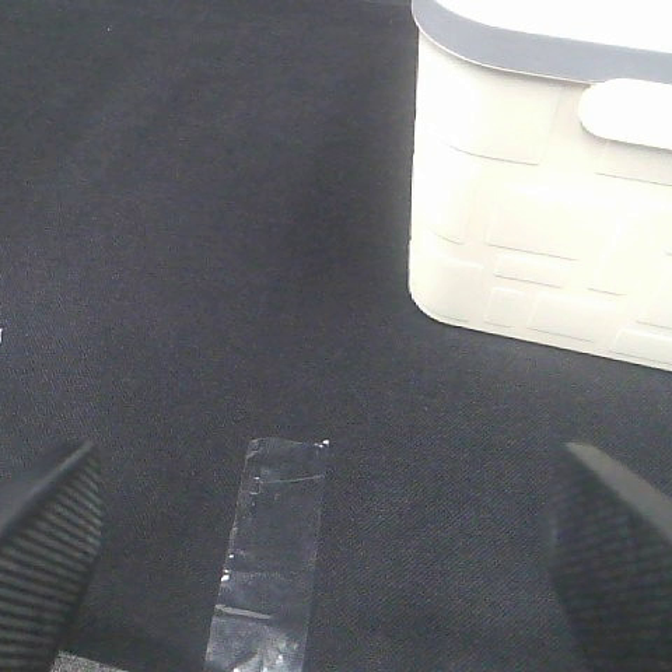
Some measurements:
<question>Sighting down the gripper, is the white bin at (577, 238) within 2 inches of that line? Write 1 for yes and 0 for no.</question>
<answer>0</answer>
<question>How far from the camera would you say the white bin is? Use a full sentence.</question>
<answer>The picture puts the white bin at a depth of 13.3 inches.</answer>
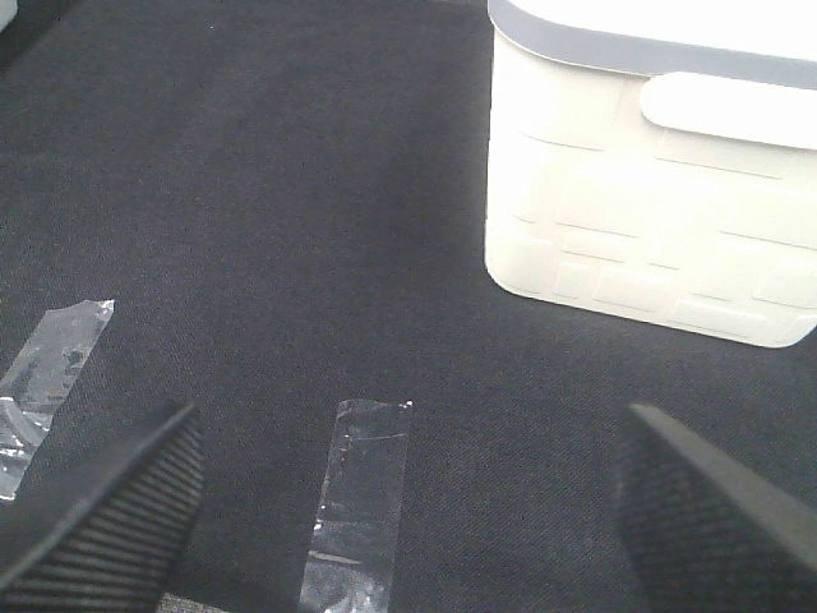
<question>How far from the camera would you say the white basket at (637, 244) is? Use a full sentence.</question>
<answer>The picture puts the white basket at a depth of 13.9 inches.</answer>
